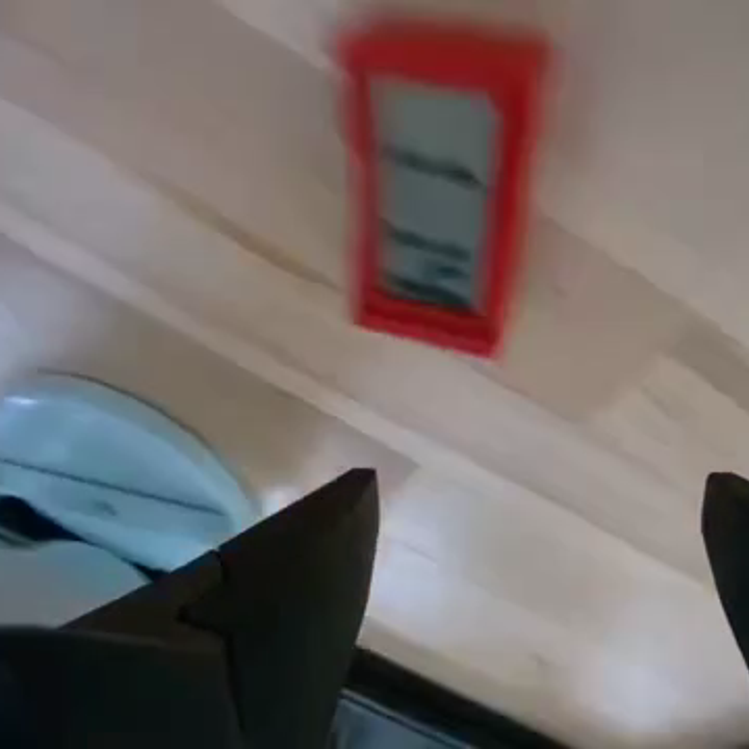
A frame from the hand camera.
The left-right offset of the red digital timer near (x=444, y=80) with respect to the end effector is 1.6 cm to the left.
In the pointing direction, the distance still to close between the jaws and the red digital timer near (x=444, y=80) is 2.5 cm.
